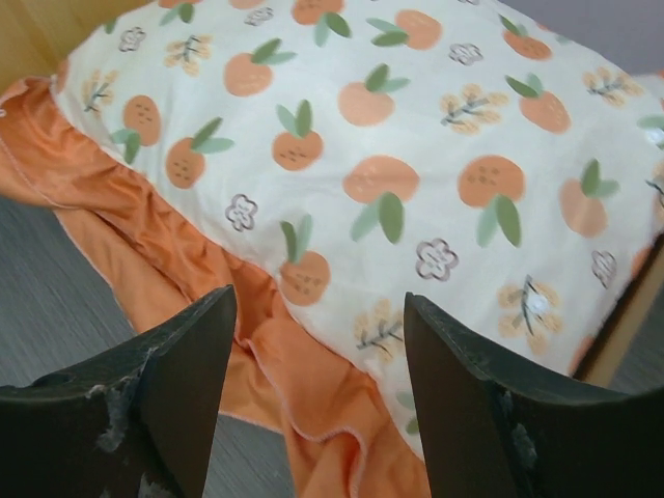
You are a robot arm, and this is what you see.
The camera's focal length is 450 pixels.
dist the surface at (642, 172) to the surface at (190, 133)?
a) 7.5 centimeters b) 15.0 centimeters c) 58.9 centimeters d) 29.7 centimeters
d

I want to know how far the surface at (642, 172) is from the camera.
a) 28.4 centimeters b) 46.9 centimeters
a

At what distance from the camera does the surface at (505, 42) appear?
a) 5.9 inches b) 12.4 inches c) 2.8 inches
b

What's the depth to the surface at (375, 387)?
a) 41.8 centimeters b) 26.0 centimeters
b

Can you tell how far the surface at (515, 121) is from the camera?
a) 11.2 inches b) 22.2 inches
a

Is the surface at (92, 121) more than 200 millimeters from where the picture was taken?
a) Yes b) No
a

